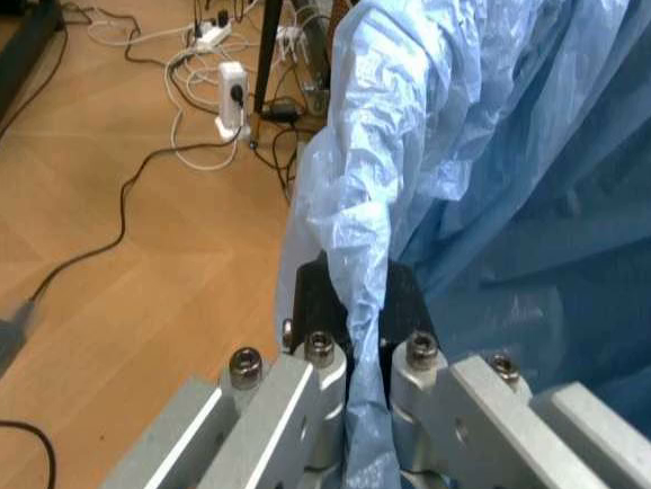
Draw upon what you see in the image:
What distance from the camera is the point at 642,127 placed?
0.161 meters

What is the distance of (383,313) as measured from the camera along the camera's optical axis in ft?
0.336

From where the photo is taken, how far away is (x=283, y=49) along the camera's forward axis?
1.578 metres

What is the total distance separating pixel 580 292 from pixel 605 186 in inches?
1.71

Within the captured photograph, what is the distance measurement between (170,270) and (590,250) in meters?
0.796

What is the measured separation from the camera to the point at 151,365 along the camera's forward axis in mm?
683

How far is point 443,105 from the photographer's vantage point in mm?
135

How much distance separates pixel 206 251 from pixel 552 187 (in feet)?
2.614

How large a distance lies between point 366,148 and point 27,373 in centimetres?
77.7

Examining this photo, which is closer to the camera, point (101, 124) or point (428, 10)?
point (428, 10)

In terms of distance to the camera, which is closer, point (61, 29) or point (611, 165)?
point (611, 165)

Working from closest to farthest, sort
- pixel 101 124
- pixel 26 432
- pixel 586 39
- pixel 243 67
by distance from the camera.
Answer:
pixel 586 39 → pixel 26 432 → pixel 101 124 → pixel 243 67

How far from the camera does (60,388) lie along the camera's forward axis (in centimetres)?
62.8

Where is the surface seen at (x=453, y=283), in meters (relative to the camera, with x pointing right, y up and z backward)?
(0.071, -0.016, -0.203)

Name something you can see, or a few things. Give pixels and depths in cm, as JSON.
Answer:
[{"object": "blue liner", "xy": [491, 172], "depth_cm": 17.6}]

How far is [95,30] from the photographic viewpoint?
4.690ft

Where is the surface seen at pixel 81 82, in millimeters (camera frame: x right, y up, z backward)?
(-808, 402, -1198)

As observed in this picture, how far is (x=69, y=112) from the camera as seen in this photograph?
109.4 centimetres
